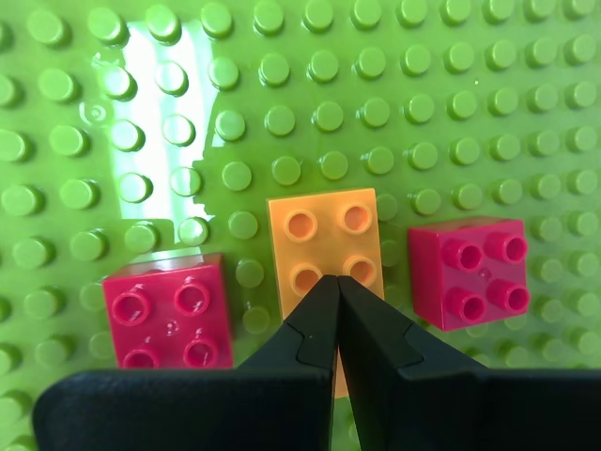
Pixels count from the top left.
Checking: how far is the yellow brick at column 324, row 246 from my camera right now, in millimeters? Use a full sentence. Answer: The range from the camera to the yellow brick at column 324, row 246 is 112 mm.
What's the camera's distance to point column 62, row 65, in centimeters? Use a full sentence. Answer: The distance between the lens and point column 62, row 65 is 11.1 cm.
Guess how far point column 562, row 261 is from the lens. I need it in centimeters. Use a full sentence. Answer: From the viewpoint of this photo, point column 562, row 261 is 14.5 cm away.
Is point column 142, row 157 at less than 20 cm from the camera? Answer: yep
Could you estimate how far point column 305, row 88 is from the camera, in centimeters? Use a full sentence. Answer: Point column 305, row 88 is at a depth of 12.3 cm.
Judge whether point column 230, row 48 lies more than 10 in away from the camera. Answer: nope
